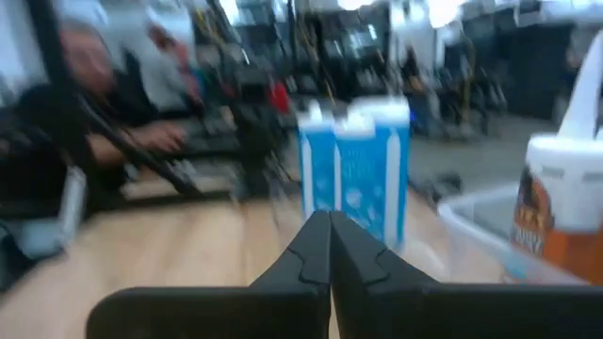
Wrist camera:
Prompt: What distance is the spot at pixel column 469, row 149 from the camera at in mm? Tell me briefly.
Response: The spot at pixel column 469, row 149 sits about 4099 millimetres away.

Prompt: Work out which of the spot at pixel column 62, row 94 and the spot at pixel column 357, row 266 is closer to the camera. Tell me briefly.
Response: Looks like the spot at pixel column 357, row 266.

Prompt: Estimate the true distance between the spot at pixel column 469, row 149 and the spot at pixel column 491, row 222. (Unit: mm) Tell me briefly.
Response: Roughly 4358 millimetres in a straight line.

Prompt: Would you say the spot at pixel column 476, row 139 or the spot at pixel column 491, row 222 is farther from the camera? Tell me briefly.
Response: The spot at pixel column 476, row 139, I'd say.

